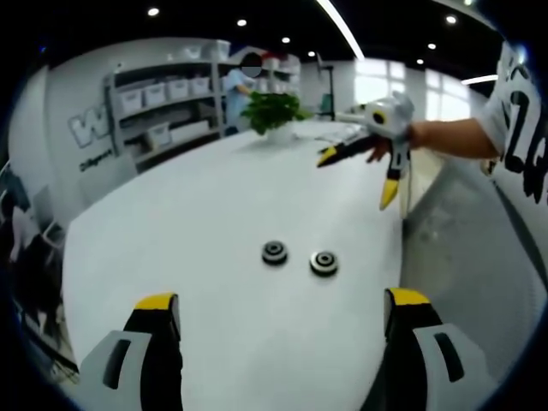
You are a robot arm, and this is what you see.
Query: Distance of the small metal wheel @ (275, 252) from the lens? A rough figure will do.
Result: 28 centimetres
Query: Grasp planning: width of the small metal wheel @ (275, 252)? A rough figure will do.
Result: 4 centimetres
